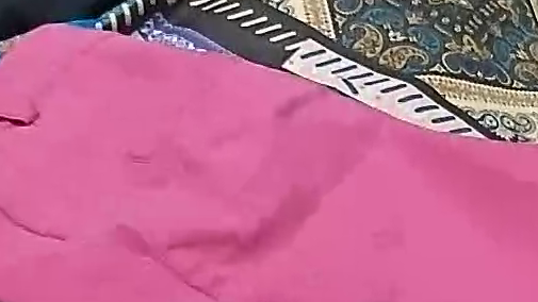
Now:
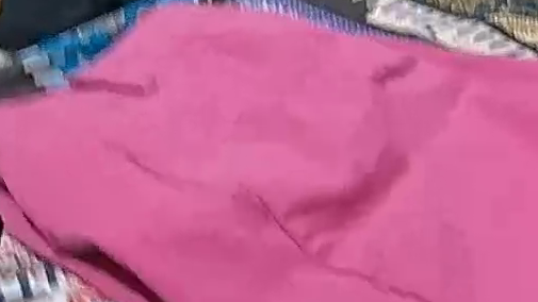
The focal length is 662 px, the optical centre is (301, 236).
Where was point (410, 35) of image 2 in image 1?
[328, 88]
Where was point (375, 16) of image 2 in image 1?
[292, 63]
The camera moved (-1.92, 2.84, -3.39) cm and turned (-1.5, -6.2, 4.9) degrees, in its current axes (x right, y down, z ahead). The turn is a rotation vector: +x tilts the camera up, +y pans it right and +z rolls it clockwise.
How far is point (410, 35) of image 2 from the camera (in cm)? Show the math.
Match in image 1: (328, 88)
Lens distortion: too large to triangulate
Estimated depth ≈ 36.1 cm
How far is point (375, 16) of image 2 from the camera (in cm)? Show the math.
Match in image 1: (292, 63)
Lens distortion: too large to triangulate
Estimated depth ≈ 37.7 cm
